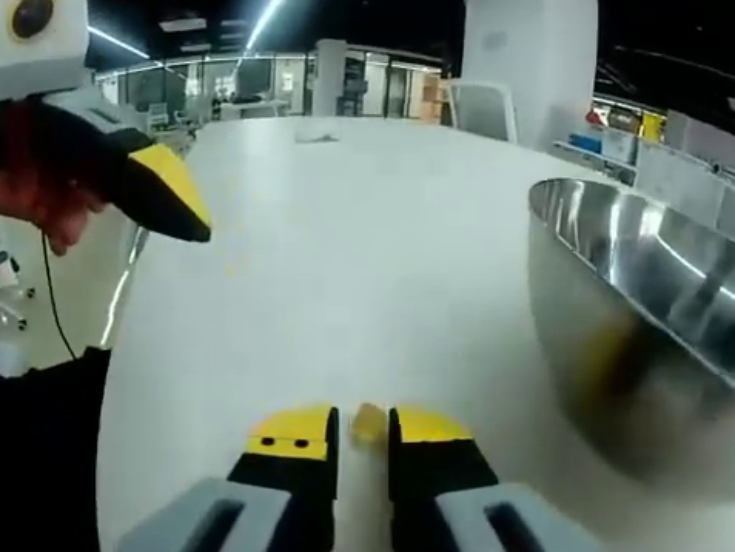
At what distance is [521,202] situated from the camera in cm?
40.9

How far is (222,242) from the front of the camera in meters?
0.247

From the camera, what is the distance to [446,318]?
0.604 ft

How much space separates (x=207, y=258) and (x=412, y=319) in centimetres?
15.6

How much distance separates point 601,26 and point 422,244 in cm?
519.5

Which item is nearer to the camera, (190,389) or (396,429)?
(396,429)

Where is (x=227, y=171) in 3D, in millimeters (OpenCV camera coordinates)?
(-218, -158, 452)

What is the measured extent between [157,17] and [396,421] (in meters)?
6.605

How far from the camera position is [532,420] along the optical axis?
0.399ft

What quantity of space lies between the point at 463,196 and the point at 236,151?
18.51 inches

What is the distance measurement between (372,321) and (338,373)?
0.141 feet

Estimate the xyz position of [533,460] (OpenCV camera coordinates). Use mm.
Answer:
(67, 76, 104)

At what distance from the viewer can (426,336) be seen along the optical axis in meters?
0.170

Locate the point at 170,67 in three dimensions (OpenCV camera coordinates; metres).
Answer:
(-4.019, -4.141, 4.657)

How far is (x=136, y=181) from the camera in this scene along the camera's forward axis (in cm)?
9.1

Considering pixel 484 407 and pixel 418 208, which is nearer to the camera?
pixel 484 407

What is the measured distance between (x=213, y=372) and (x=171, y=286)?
0.287 ft

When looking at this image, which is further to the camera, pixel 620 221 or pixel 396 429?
pixel 620 221

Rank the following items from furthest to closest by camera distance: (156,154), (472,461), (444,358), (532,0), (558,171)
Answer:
1. (532,0)
2. (558,171)
3. (444,358)
4. (156,154)
5. (472,461)

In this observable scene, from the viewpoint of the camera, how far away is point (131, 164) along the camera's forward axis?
0.088 m

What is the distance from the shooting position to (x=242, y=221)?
0.287m

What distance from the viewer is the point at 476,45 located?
2.548 meters

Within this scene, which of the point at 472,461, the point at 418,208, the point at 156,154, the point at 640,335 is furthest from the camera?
the point at 418,208
